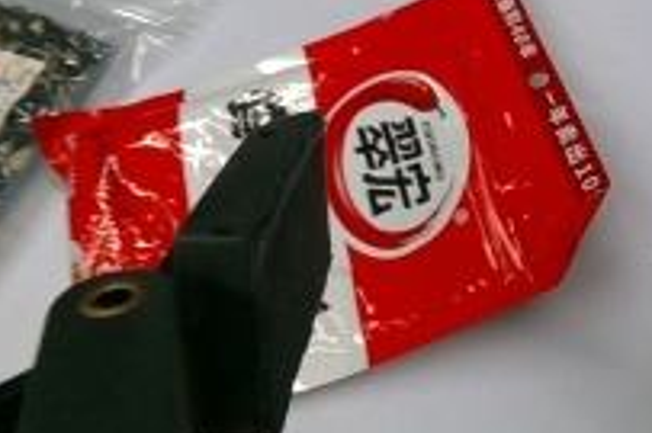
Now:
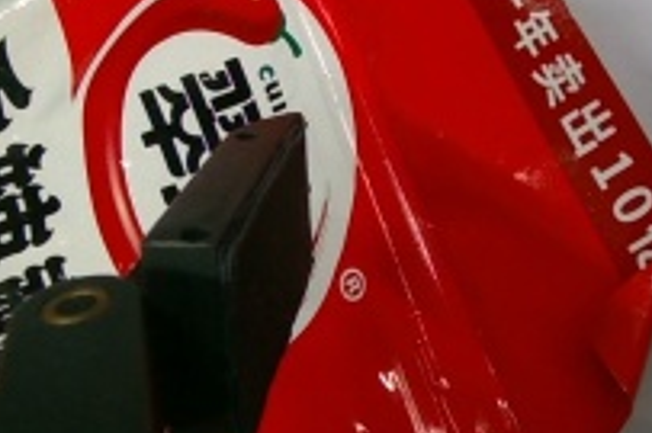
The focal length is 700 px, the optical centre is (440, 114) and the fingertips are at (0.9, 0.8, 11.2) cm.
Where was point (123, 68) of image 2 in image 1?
[348, 115]
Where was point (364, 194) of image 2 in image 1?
[472, 179]
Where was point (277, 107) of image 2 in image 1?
[430, 141]
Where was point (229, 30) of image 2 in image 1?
[408, 103]
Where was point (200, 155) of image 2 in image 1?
[384, 160]
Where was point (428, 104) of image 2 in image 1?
[506, 142]
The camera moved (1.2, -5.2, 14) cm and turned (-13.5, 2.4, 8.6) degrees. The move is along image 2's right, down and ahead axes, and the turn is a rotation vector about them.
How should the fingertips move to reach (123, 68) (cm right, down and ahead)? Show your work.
In image 1: (348, 115)
Lens distortion: small
With the camera's turn undone = (348, 115) rotated by (13.5, -2.4, -8.6) degrees = (304, -36)
Shift in x = 304 - 123 = 181 px
Pixels from centre = 304 - 440 = -136 px
Depth = (focal length × move right - pixels from centre × move ahead) / shift = (700 × 1.2 - (-136) × 14) / 181 = (840 - (-1904)) / 181 = 2744 / 181 = 15.2 cm
Right of the camera = (x - centre x) × depth / focal length = (123 - 440) × 15.2 / 700 = -6.9 cm
Down from the camera = (y - centre y) × depth / focal length = (68 - 114) × 15.2 / 700 = -1.0 cm
Offset = (right, down, depth) - fingertips = (-6.9, -1.0, 15.2) - (0.9, 0.8, 11.2) = (-7.8, -1.8, 4.0) cm
Is that point where the fingertips would close? no
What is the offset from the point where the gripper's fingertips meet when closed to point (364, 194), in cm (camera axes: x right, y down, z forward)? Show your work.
In image 1: (472, 179)
Lens distortion: small
With the camera's turn undone = (472, 179) rotated by (13.5, -2.4, -8.6) degrees = (440, 10)
Shift in y = 10 - 194 = -184 px
Pixels from centre = 10 - 114 = -104 px
Depth = (focal length × move down - pixels from centre × move ahead) / shift = (700 × (-5.2) - (-104) × 14) / (-184) = (-3640 - (-1456)) / (-184) = -2184 / (-184) = 11.9 cm
Right of the camera = (x - centre x) × depth / focal length = (364 - 440) × 11.9 / 700 = -1.3 cm
Down from the camera = (y - centre y) × depth / focal length = (194 - 114) × 11.9 / 700 = 1.4 cm
Offset = (right, down, depth) - fingertips = (-1.3, 1.4, 11.9) - (0.9, 0.8, 11.2) = (-2.2, 0.6, 0.7) cm
Is that point where the fingertips would close? maybe
